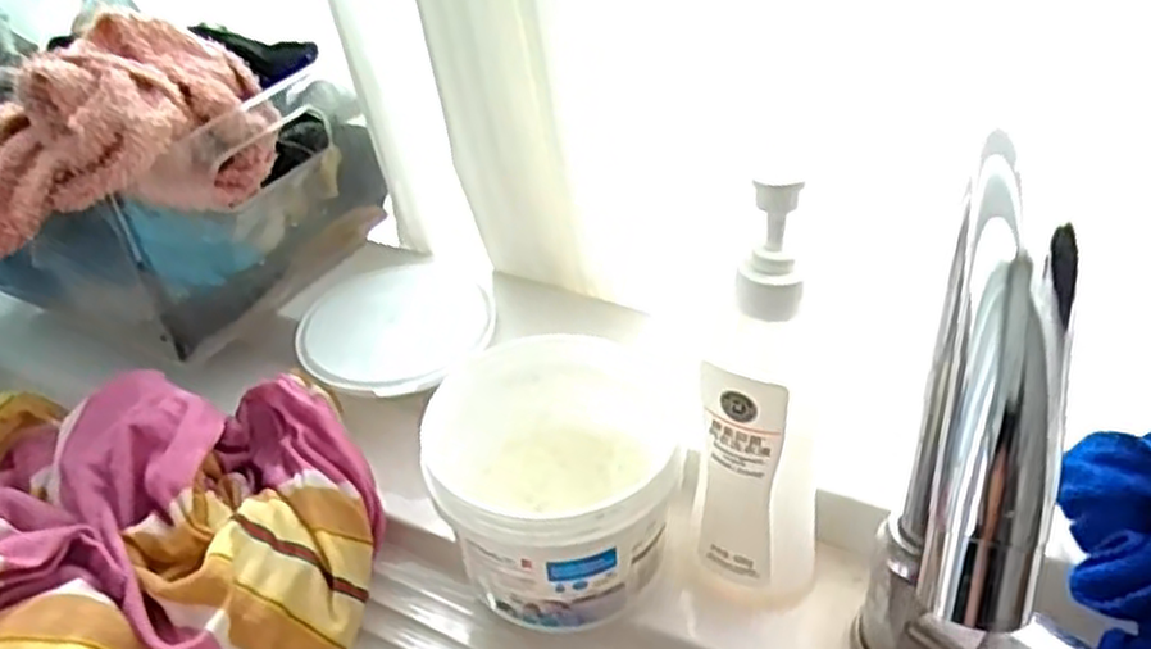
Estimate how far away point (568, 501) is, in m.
0.45
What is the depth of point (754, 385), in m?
0.40
